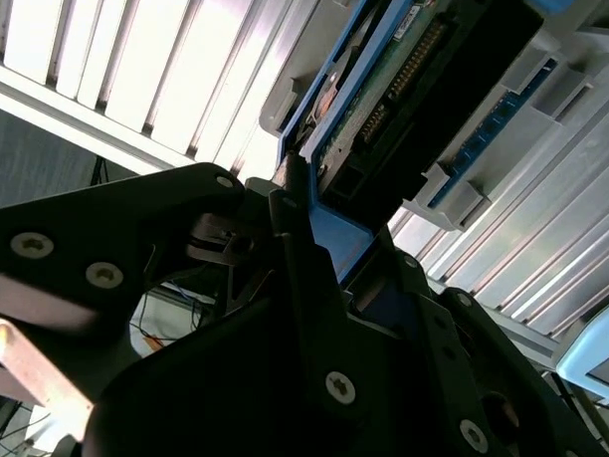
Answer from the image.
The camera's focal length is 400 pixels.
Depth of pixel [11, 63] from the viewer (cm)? Approx. 29.8 centimeters.
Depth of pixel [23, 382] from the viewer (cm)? Approx. 7.2 centimeters.
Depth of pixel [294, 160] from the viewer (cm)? Approx. 15.7 centimeters.
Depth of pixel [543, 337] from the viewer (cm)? Approx. 45.2 centimeters.
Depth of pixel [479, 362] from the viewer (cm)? Approx. 10.8 centimeters.
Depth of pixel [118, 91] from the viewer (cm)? Approx. 31.0 centimeters.
